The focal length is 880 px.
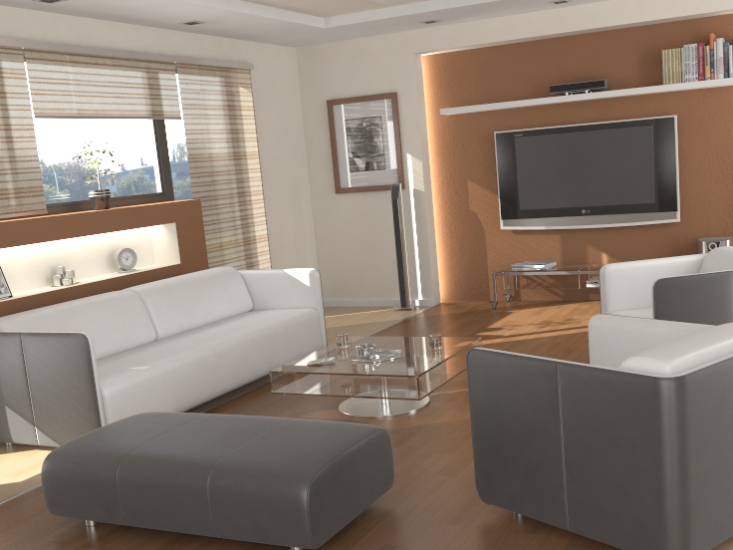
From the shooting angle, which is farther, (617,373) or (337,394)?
(337,394)

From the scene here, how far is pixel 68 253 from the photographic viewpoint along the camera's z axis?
6252mm

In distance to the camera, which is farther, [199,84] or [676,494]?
[199,84]

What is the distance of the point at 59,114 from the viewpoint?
236 inches

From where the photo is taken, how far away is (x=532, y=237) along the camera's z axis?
800cm

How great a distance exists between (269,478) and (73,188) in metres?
3.98

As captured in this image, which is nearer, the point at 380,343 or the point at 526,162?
the point at 380,343

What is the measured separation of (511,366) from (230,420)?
1293mm

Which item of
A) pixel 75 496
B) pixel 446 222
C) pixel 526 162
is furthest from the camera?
pixel 446 222

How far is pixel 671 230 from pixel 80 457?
18.0 feet

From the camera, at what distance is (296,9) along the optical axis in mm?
6995

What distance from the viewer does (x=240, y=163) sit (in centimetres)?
773

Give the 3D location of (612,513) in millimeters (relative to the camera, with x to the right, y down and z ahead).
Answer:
(811, 785, 2839)

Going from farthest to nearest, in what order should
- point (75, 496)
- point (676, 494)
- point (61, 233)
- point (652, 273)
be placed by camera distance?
point (61, 233), point (652, 273), point (75, 496), point (676, 494)

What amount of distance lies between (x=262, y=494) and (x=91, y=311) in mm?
2616

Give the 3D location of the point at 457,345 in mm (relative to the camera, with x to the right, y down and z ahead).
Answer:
(525, 404, 5051)

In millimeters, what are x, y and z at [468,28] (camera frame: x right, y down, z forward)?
(893, -2147, 7736)

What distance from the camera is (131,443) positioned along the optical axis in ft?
11.7

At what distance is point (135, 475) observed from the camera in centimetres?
339

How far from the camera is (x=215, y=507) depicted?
3216 mm

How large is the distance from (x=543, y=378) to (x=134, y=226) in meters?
4.20

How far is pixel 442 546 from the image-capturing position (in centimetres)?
312

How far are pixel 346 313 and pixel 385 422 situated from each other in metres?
3.66
